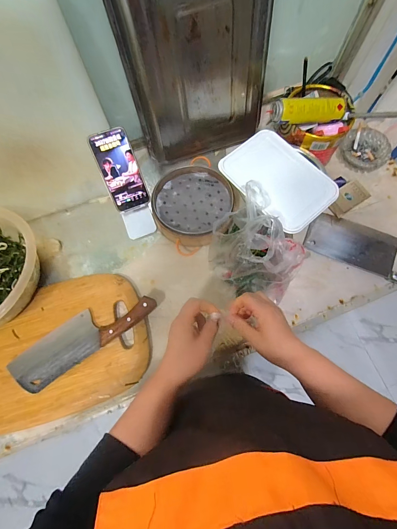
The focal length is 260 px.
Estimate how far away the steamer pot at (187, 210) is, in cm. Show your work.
Opposite edges: (161, 233), (223, 176)
Physical span parallel to the image plane ≈ 18.4 cm
Span in the image = √((223 − 161)² + (233 − 176)²) = 84 px
Depth = focal length × physical span ÷ span in the image = 260 × 18.4 ÷ 84 = 57.0 cm
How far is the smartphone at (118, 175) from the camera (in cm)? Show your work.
Opposite edges: (104, 131), (133, 208)
Physical span parallel to the image plane ≈ 15.9 cm
Span in the image = √((133 − 104)² + (208 − 131)²) = 82 px
Depth = focal length × physical span ÷ span in the image = 260 × 15.9 ÷ 82 = 50.4 cm
